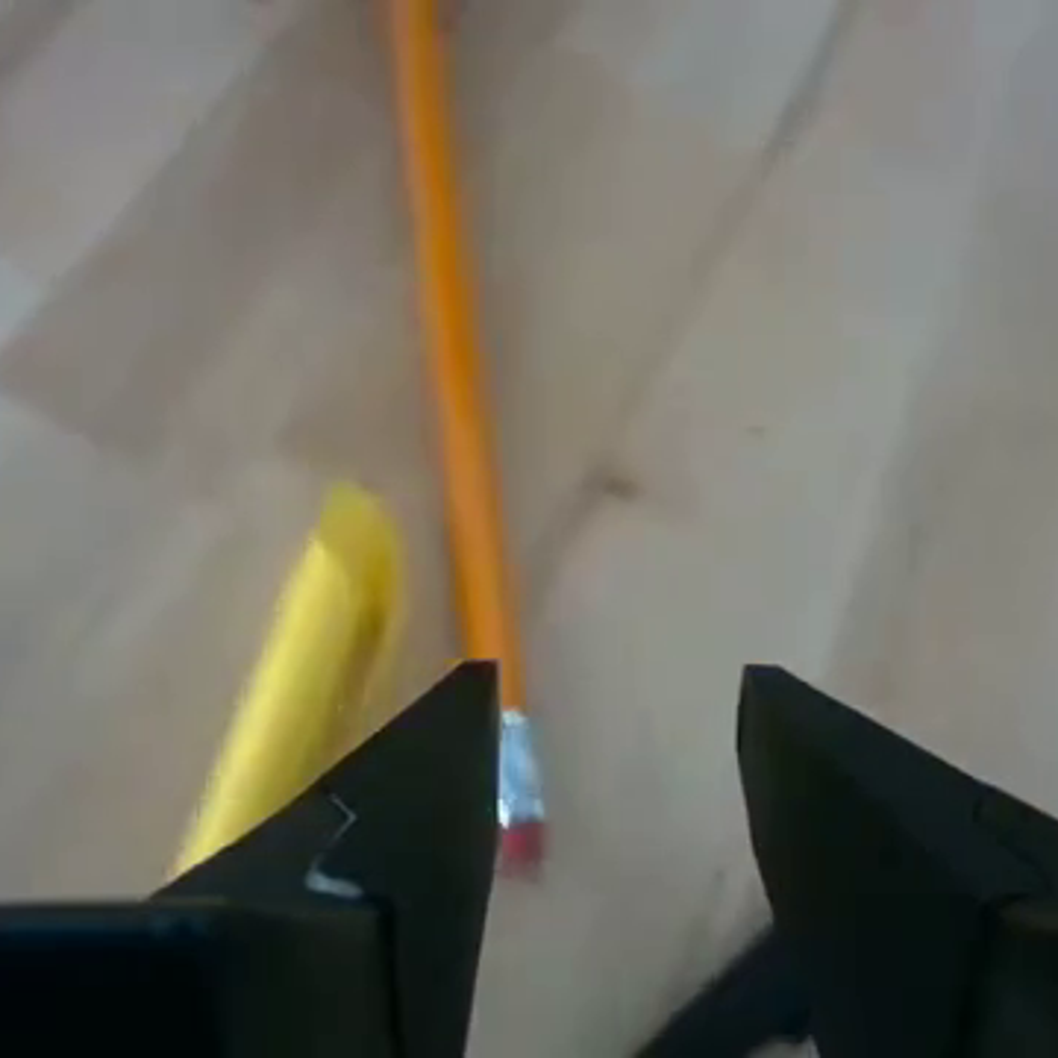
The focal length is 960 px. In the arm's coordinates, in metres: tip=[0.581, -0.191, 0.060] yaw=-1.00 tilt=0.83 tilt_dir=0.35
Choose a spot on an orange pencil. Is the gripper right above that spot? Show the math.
Orange pencil: pixel (462, 436)
Where the gripper would land: (557, 762)
Gap right in the picture ≈ -0.016 m
Gap up in the picture ≈ 0.049 m
Picture right, in the arm's axes = (cos(yaw), sin(yaw)) = (cos(-1.00), sin(-1.00)) = (0.540, -0.841)
Picture up, in the arm's axes = (-sin(yaw), cos(yaw)) = (0.841, 0.540)
Move = gap right × picture right + gap up × picture up = -0.016 × (0.540, -0.841) + 0.049 × (0.841, 0.540) = (0.033, 0.040) m
New position = tip + move = (0.581, -0.191) + (0.033, 0.040) = (0.614, -0.151) m
Length of the move = √(0.033² + 0.040²) = 0.052 m
Lined up (within 0.02 m)? 0.052 ≥ 0.02, so no
